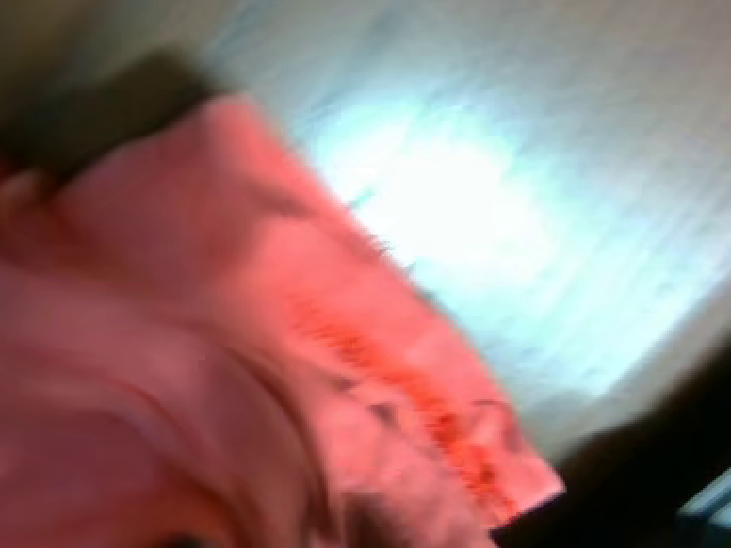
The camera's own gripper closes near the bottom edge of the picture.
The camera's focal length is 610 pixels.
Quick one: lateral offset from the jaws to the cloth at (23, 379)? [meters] 0.041 m left
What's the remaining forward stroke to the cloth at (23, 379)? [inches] 0.6 in
